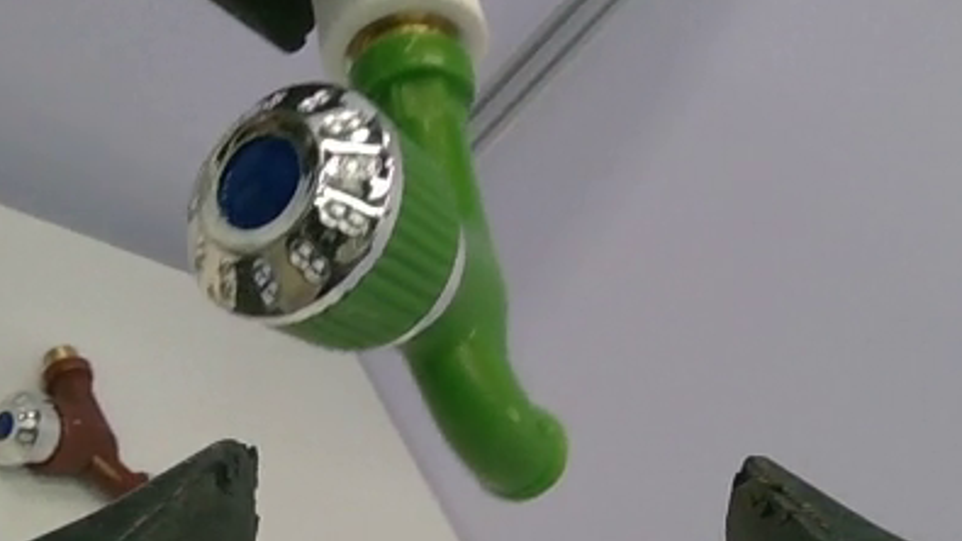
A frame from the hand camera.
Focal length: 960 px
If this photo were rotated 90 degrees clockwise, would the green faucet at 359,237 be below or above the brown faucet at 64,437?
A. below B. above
A
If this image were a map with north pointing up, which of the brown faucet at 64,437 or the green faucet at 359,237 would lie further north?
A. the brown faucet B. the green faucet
B
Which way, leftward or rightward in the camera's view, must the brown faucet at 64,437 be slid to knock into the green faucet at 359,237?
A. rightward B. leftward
A
